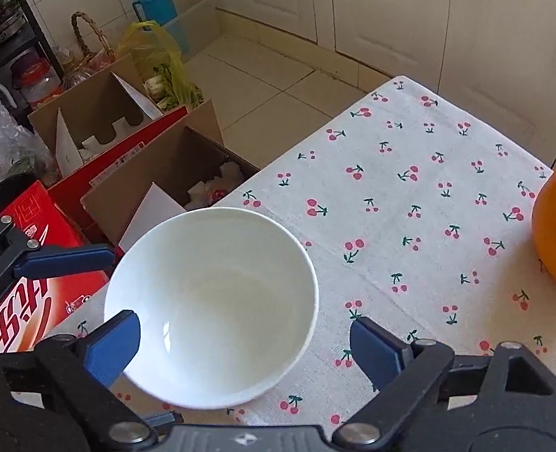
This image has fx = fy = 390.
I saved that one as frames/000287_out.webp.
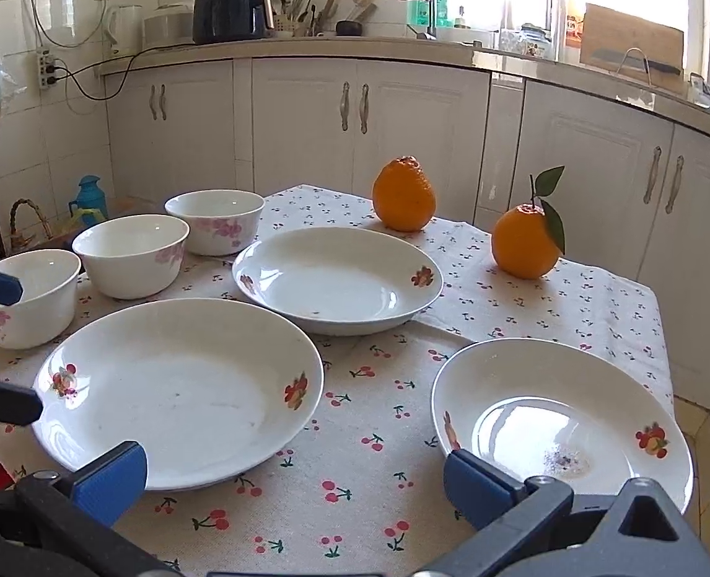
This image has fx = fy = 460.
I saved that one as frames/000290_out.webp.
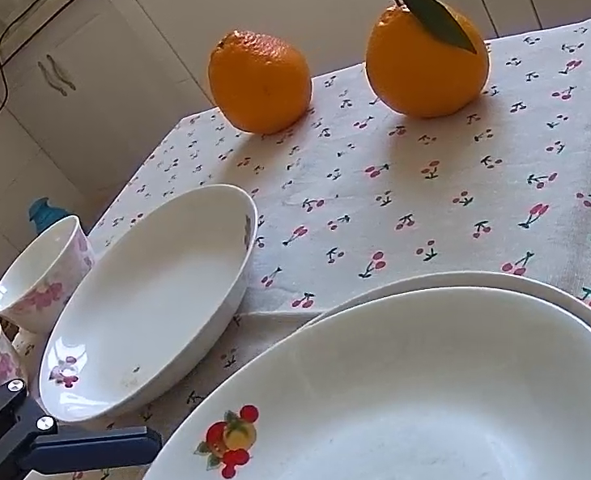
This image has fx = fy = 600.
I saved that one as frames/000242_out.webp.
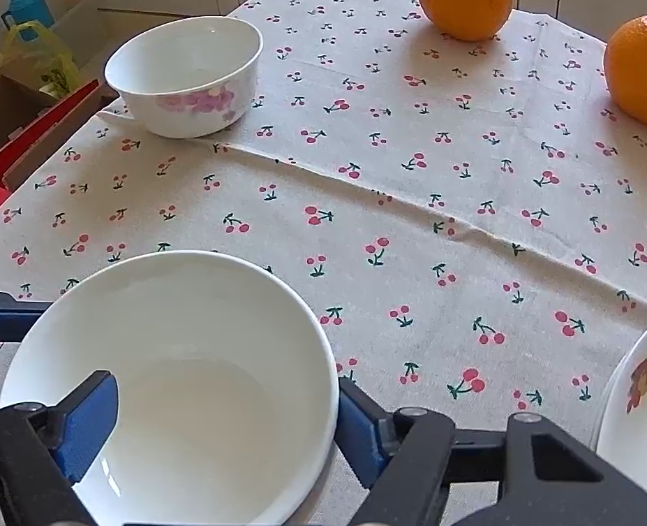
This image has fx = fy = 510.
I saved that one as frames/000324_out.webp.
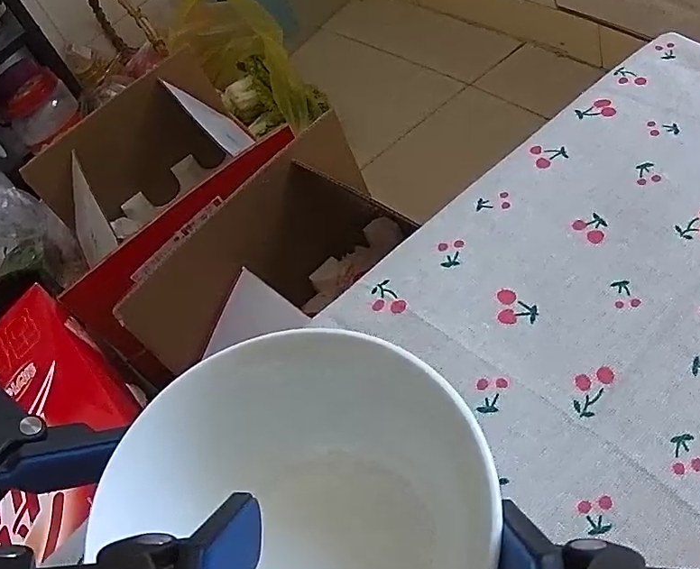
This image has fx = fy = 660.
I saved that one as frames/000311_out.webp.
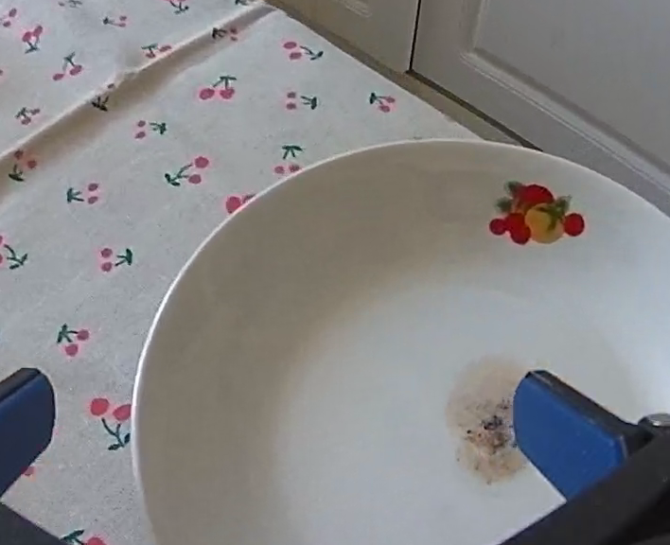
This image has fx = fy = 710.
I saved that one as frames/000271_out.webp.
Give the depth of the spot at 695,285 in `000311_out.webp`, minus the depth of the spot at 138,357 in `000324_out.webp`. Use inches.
1.7 inches
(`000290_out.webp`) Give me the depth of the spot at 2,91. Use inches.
about 37.8 inches
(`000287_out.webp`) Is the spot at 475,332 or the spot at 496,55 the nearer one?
the spot at 475,332
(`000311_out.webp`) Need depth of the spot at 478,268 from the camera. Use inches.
about 9.5 inches
